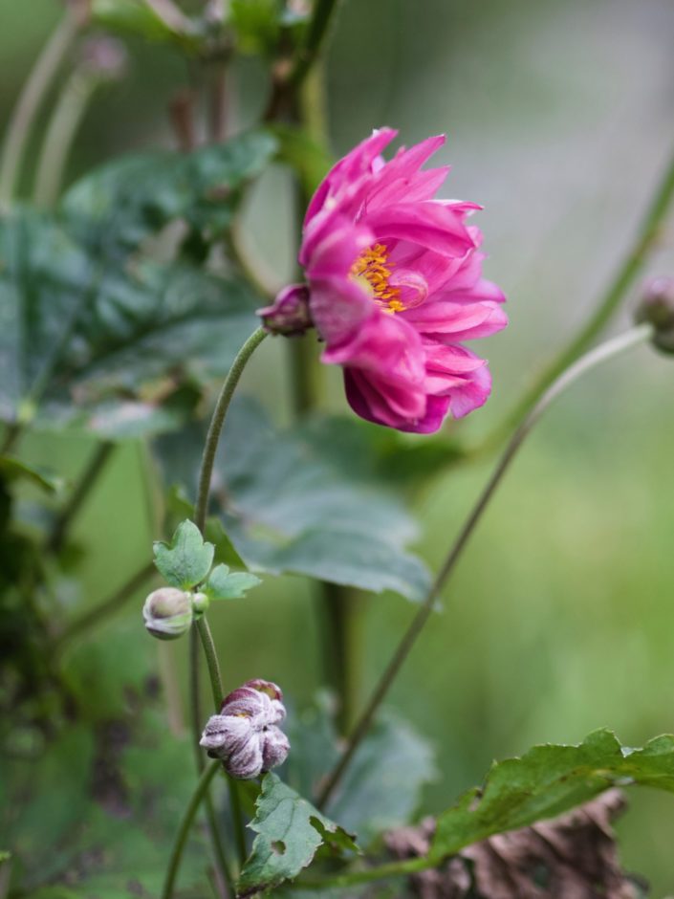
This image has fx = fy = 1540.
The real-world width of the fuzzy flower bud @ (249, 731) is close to 1.8 centimetres.
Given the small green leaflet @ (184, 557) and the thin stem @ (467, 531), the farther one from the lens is the thin stem.
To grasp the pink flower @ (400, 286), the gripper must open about 5.7 centimetres.
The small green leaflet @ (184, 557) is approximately 1.2 centimetres in width.
